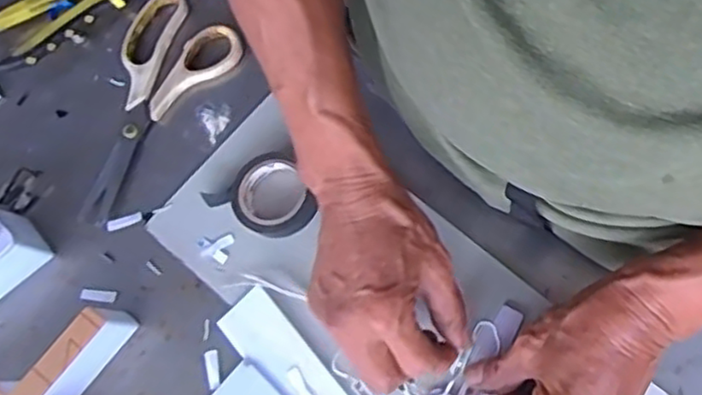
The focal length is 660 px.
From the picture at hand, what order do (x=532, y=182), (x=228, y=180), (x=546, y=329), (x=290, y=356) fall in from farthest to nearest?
(x=228, y=180)
(x=290, y=356)
(x=546, y=329)
(x=532, y=182)

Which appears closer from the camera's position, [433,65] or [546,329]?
[433,65]

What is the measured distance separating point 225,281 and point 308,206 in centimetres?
7.8

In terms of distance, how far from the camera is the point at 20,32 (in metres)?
0.606

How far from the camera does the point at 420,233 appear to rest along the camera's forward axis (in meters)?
0.401

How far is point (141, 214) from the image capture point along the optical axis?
541 mm

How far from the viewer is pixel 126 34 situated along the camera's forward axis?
58.4cm

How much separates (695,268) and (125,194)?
410 millimetres

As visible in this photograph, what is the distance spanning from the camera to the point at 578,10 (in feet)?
0.803

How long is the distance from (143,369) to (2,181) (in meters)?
0.186

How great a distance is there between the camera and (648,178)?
0.922 ft

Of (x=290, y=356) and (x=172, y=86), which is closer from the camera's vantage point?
(x=290, y=356)

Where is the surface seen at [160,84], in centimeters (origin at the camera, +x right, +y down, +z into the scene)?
(-14.4, -9.2, 56.1)

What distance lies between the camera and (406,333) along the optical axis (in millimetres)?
385

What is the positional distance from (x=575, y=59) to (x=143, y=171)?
383 millimetres

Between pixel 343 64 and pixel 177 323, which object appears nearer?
pixel 343 64

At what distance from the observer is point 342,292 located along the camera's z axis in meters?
0.393

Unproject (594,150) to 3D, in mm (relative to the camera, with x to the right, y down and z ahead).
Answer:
(107, -20, 277)

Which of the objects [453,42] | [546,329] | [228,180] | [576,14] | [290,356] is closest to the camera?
[576,14]

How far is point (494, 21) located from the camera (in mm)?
258

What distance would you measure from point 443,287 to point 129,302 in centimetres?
24.1

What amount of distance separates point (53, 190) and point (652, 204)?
444mm

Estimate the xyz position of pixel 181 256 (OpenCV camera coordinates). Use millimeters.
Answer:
(-116, 39, 526)
